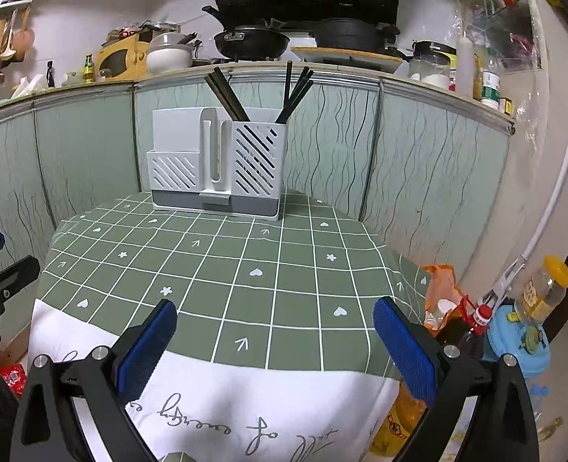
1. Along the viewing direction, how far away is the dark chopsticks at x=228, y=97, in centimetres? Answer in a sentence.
The dark chopsticks at x=228, y=97 has a depth from the camera of 31cm.
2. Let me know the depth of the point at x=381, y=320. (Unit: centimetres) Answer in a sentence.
Relative to the camera, the point at x=381, y=320 sits at a depth of 11cm.
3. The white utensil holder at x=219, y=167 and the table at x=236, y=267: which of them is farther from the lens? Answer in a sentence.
Of the white utensil holder at x=219, y=167 and the table at x=236, y=267, the one sitting further away is the white utensil holder.
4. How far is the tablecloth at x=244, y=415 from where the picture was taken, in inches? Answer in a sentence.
From the viewpoint of this photo, the tablecloth at x=244, y=415 is 6in away.
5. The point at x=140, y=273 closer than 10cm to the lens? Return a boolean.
false
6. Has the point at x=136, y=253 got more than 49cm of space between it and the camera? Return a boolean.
false
